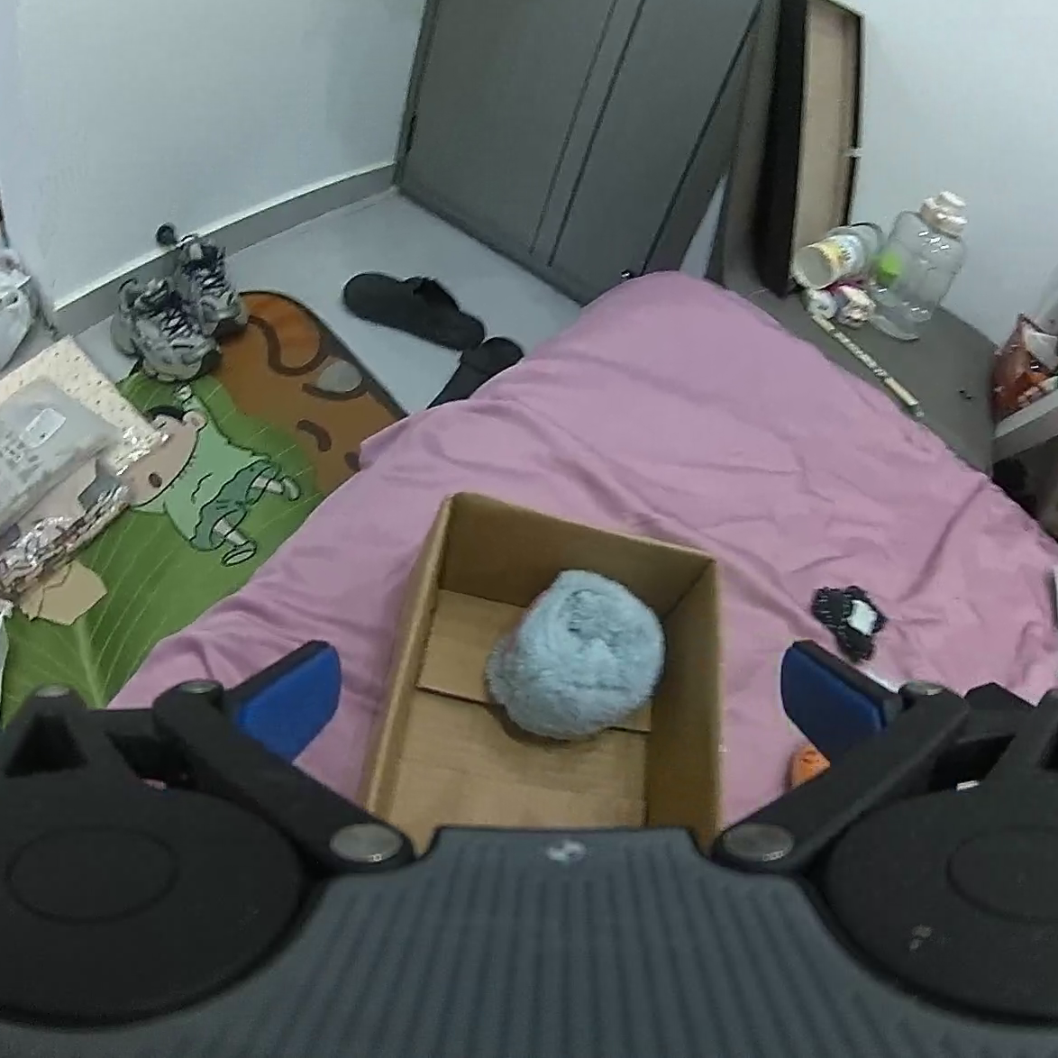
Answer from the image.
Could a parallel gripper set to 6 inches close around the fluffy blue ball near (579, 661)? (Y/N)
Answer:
Y
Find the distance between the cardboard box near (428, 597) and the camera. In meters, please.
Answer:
0.323
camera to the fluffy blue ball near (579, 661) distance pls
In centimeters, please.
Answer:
33.5
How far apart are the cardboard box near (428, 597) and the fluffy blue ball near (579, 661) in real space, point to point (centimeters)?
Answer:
8.3
